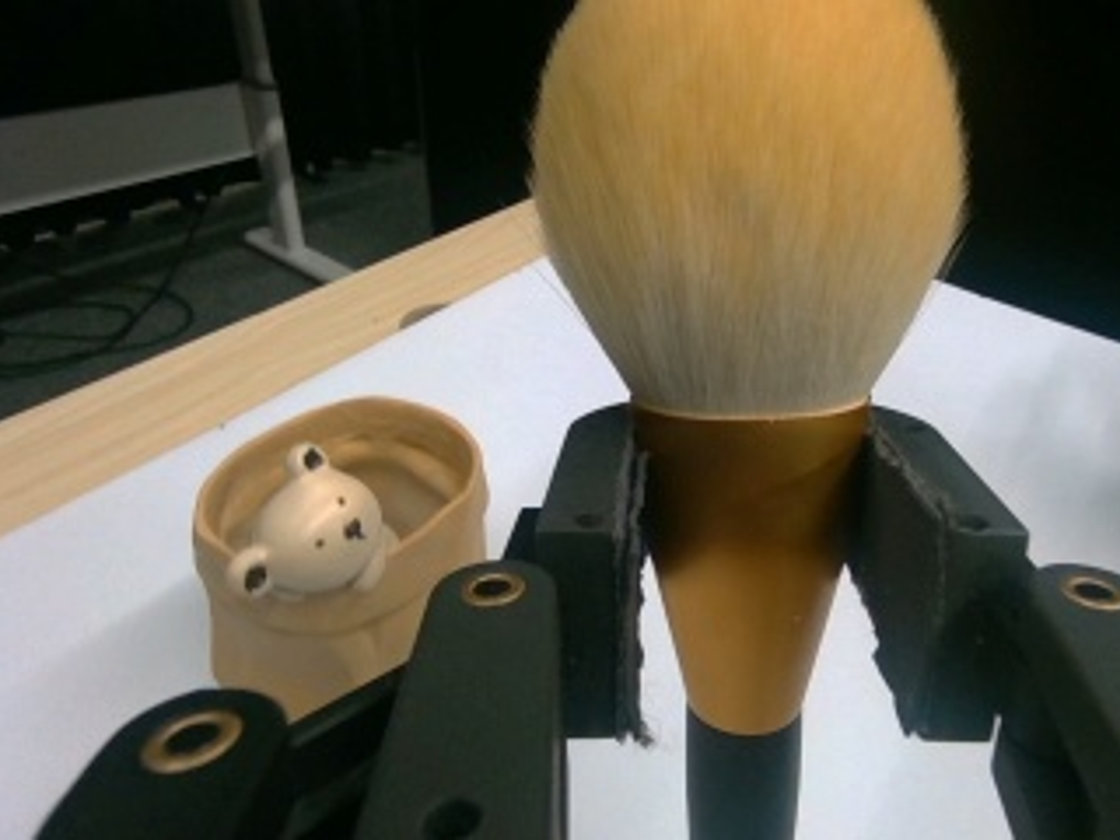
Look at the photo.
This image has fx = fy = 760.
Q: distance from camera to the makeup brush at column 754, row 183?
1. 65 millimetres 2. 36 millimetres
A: 1. 65 millimetres
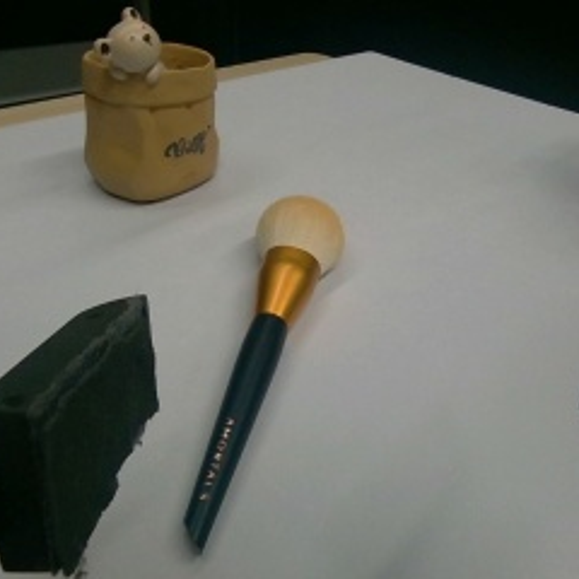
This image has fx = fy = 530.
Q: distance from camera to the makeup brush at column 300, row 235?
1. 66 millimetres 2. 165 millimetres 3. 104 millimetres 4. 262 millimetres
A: 4. 262 millimetres
